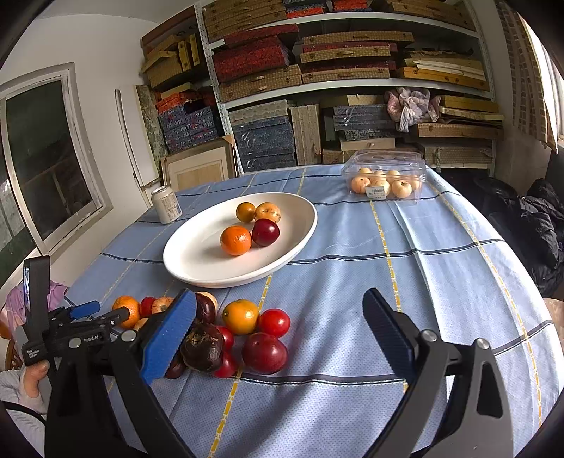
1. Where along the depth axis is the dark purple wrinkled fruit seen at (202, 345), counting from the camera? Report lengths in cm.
around 15.6 centimetres
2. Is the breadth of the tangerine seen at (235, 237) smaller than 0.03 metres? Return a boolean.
false
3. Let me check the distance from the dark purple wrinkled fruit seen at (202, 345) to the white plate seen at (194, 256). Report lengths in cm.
around 20.9 centimetres
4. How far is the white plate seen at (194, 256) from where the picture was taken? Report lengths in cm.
around 34.3 centimetres
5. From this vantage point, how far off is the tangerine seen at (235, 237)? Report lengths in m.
around 0.302 metres
